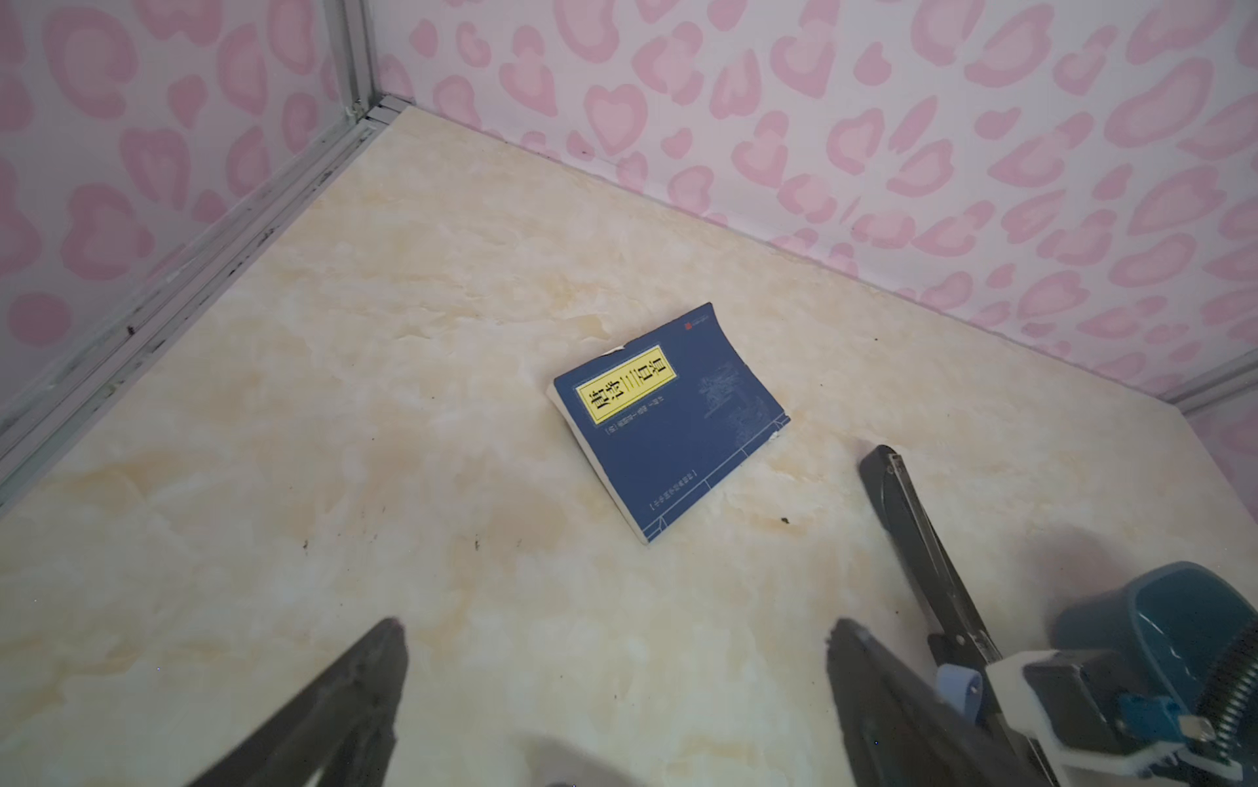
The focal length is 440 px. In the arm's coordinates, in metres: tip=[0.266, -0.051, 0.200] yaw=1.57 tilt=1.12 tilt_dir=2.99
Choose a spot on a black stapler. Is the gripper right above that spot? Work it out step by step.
Black stapler: pixel (911, 524)
Spot straight below the gripper: (507, 704)
Gap right in the picture ≈ 0.302 m
Gap up in the picture ≈ 0.112 m
Picture right, in the arm's axes = (cos(yaw), sin(yaw)) = (cos(1.57), sin(1.57)) = (0.001, 1.000)
Picture up, in the arm's axes = (-sin(yaw), cos(yaw)) = (-1.000, 0.001)
Move = gap right * picture right + gap up * picture up = 0.302 * (0.001, 1.000) + 0.112 * (-1.000, 0.001) = (-0.112, 0.302) m
Goal = tip + move = (0.266, -0.051) + (-0.112, 0.302) = (0.154, 0.251) m
Distance to move = sqrt((-0.112)^2 + 0.302^2) = 0.322 m
Lined up (within 0.02 m)? 0.322 >= 0.02, so no
